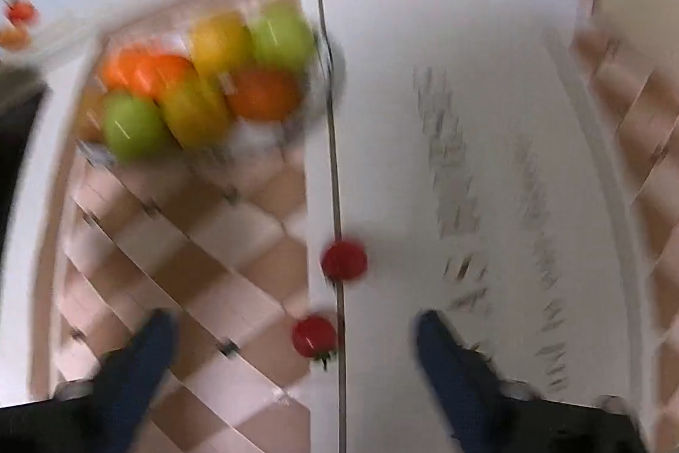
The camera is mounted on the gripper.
Guess the length of the orange at (261, 95). (in millimetres) A rough figure will do. 58 millimeters
What is the depth value of the small red fruit at (314, 334)? (in millimetres) A rough figure will do. 233 millimeters
Give me the range from the camera to the orange at (261, 95). (in millimetres) A rough figure will do. 266 millimeters
